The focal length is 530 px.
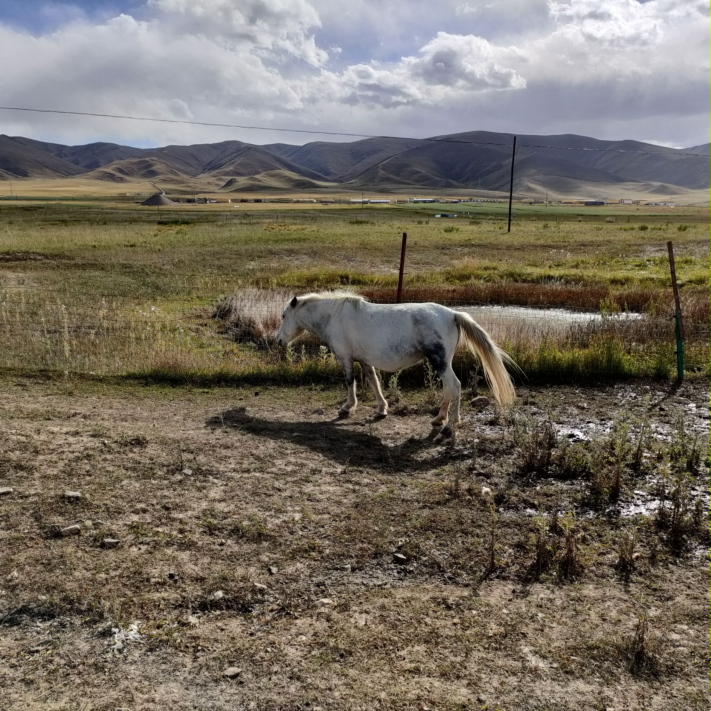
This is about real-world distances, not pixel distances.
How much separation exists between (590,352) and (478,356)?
2883mm

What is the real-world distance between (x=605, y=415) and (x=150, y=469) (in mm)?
6340

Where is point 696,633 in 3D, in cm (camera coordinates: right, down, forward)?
(234, 191, 365)

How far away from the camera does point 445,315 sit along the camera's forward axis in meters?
7.38

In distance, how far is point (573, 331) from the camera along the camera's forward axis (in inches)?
425

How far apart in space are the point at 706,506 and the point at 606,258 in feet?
84.0

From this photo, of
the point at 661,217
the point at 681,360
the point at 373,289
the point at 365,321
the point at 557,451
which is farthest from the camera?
the point at 661,217

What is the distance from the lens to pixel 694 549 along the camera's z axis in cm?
465

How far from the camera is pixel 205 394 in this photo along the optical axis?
355 inches

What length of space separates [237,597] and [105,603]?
939mm

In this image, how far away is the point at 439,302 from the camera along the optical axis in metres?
14.1

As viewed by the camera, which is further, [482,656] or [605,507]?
[605,507]

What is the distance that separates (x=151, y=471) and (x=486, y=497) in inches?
142

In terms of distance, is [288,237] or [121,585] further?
[288,237]

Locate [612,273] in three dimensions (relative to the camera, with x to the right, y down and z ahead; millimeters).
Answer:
(11200, -3576, 23141)

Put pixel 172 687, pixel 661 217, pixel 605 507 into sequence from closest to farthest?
pixel 172 687
pixel 605 507
pixel 661 217

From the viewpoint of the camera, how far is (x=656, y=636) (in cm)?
358

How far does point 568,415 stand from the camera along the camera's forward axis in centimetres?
800

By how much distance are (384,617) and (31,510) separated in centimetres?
348

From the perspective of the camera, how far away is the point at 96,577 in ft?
13.6

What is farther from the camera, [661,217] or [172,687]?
[661,217]

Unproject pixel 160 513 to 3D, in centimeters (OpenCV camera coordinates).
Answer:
(-186, 150, 507)

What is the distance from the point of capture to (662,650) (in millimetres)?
3469
